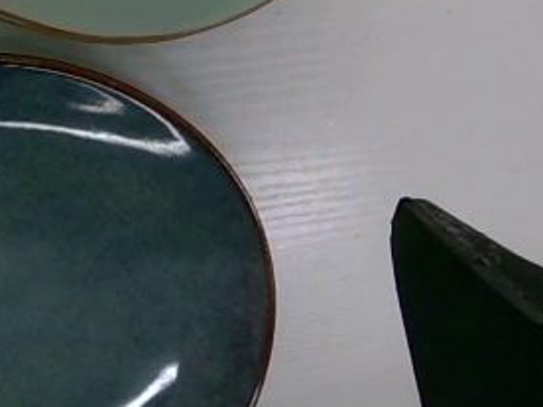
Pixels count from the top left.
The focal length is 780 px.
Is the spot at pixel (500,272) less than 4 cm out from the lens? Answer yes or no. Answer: no
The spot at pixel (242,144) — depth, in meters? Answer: The spot at pixel (242,144) sits about 0.293 m away.
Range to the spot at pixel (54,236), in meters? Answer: 0.265 m, roughly.
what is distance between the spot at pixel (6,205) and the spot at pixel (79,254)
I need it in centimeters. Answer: Straight line: 3.3 cm.
